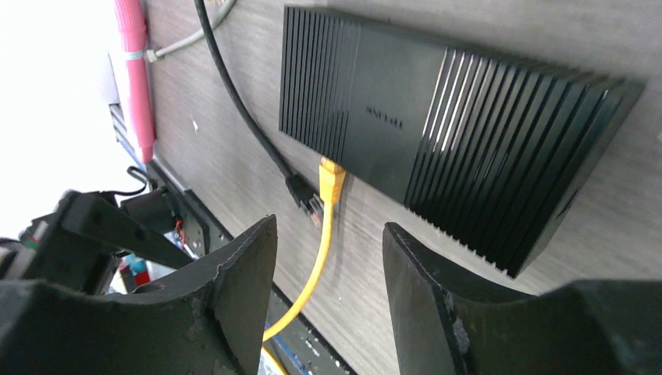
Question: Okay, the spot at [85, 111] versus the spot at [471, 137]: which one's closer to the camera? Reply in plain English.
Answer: In the depth comparison of the spot at [85, 111] and the spot at [471, 137], the closer one is the spot at [471, 137].

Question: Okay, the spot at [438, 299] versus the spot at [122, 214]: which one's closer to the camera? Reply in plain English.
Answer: In the depth comparison of the spot at [438, 299] and the spot at [122, 214], the closer one is the spot at [438, 299].

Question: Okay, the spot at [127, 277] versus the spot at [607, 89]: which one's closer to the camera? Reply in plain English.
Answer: In the depth comparison of the spot at [127, 277] and the spot at [607, 89], the closer one is the spot at [607, 89].

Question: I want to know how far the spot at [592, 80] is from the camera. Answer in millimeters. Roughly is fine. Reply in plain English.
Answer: The spot at [592, 80] has a depth from the camera of 93 millimetres.

